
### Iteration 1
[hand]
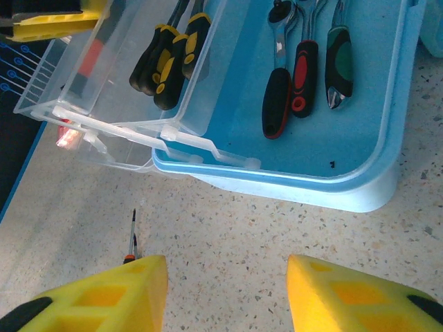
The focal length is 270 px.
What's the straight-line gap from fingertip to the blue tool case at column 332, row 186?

5.5cm


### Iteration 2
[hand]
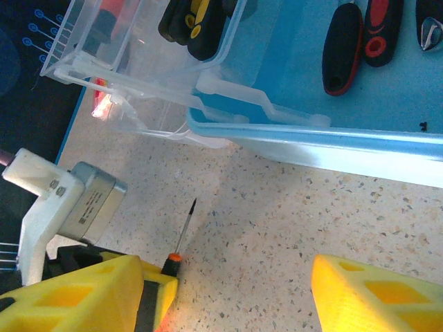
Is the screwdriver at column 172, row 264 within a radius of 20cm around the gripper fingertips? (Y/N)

Y

